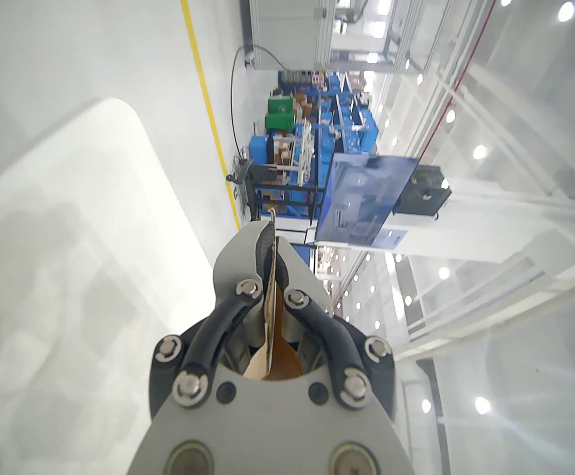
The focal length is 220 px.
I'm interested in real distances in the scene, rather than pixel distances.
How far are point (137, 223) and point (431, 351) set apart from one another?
232.89 inches

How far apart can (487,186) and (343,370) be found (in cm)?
490.3

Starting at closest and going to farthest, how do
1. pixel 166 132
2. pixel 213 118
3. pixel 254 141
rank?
pixel 166 132 → pixel 213 118 → pixel 254 141

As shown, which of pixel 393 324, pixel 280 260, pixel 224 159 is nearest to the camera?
pixel 280 260

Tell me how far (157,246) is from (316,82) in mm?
5828

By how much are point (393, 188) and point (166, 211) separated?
2.335 meters

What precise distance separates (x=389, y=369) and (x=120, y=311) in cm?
21.9

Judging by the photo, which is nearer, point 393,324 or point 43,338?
point 43,338

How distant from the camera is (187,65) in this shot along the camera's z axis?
1.287 m

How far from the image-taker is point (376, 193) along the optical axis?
222.3 centimetres

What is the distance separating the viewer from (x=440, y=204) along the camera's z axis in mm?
2971

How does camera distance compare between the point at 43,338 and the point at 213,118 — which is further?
the point at 213,118

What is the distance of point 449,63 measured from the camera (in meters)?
3.987

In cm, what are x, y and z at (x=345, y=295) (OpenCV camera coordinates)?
(230.2, 175.7, 697.3)

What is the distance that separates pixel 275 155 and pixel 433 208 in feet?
8.024

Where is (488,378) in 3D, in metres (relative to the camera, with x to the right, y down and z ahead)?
(3.565, 2.293, 3.249)

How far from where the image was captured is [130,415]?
218 millimetres

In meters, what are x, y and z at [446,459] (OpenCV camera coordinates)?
(3.139, 3.970, 3.437)

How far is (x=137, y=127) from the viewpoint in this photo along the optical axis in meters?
0.193

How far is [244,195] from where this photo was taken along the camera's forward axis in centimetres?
292.2

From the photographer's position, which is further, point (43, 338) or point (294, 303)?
point (43, 338)

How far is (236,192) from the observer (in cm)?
255.5

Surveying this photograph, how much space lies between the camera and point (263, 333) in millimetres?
98
